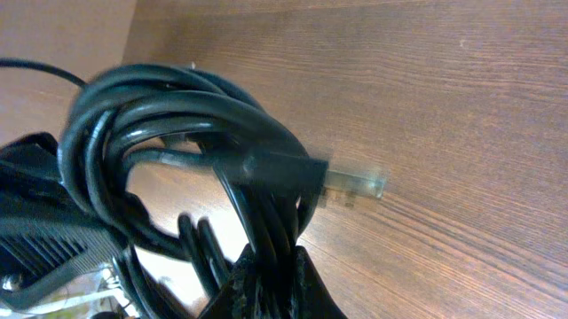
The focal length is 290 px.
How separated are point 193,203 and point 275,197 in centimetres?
52.7

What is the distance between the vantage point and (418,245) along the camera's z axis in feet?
1.058

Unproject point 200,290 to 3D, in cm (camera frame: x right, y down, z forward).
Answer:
(-15.4, 24.9, 53.9)

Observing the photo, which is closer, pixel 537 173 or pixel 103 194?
pixel 103 194

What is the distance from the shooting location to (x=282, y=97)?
47.2 centimetres

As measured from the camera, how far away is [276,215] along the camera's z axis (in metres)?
0.093

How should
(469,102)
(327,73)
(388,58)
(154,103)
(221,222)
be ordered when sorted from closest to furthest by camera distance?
(154,103) < (469,102) < (388,58) < (327,73) < (221,222)

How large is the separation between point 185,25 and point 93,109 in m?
0.675

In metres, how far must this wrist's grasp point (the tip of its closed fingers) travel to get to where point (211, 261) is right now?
0.047

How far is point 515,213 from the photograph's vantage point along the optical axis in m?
0.275

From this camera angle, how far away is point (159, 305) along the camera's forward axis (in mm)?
132

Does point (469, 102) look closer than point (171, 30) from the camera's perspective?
Yes

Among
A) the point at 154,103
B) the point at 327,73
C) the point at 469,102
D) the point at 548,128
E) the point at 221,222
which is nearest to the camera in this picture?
the point at 154,103

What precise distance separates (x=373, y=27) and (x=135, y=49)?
2.388ft

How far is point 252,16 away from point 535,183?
49.6 cm

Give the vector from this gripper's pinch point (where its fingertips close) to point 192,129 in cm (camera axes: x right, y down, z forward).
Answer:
(-2.9, -4.4, -0.1)

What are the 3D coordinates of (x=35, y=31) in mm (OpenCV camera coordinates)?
(-611, -314, 708)

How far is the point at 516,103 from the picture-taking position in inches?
11.17

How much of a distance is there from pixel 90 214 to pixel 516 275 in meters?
0.347

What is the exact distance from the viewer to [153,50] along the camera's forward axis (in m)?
0.765

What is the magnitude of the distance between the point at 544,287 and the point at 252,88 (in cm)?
45.8

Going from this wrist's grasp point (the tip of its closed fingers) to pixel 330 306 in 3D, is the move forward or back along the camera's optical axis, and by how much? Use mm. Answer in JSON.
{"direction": "back", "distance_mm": 36}

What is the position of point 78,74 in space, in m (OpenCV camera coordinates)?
(-0.568, -0.233, 0.797)

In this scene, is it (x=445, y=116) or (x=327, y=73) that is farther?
(x=327, y=73)

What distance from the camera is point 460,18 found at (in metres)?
0.324

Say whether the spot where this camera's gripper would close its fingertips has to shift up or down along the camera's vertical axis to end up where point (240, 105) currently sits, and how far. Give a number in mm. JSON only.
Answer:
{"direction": "up", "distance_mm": 52}

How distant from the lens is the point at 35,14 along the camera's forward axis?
0.701 metres
